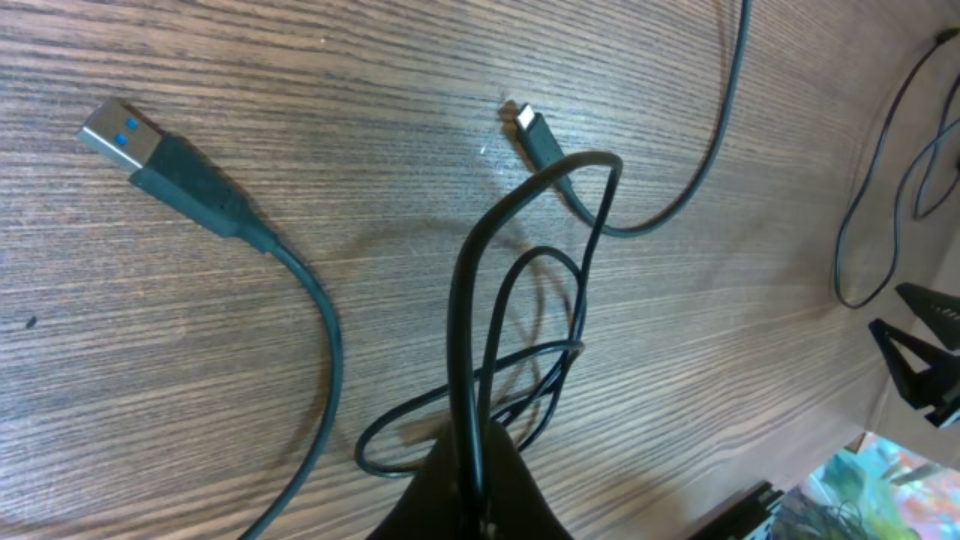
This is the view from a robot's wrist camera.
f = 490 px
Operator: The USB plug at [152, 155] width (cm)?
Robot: Probably around 1.4 cm.
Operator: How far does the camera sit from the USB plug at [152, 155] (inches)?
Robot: It's 4.4 in away.
